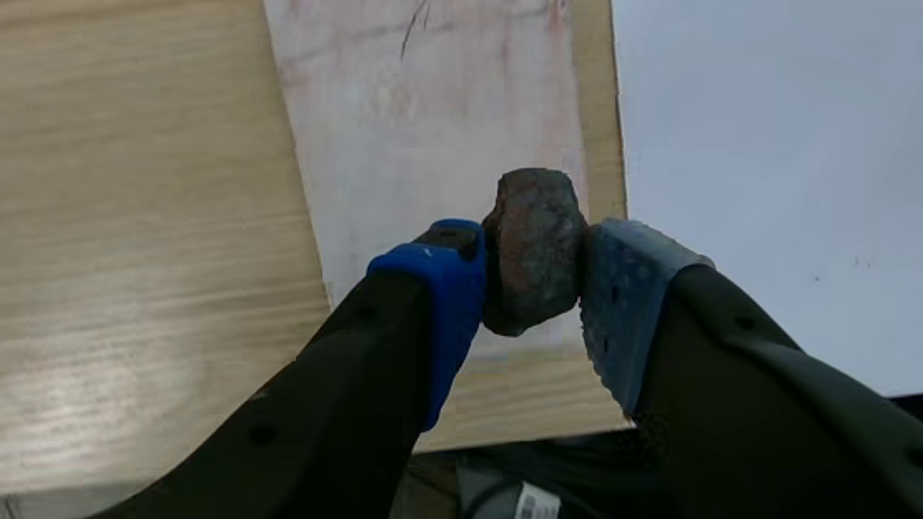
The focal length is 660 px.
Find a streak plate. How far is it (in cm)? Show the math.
Pixel: (424, 79)
Endpoints: (289, 119), (572, 63)
Size in pixels = sqrt((572 - 289)^2 + (119 - 63)^2) = 288 px
True size ≈ 6.4 cm
Depth = focal length * true size / size in pixels = 660 * 6.4 / 288 = 14.7 cm
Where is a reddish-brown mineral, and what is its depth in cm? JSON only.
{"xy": [538, 247], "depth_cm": 13.4}
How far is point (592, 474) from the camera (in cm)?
35.8
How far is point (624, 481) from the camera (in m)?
0.360
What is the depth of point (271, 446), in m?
0.074
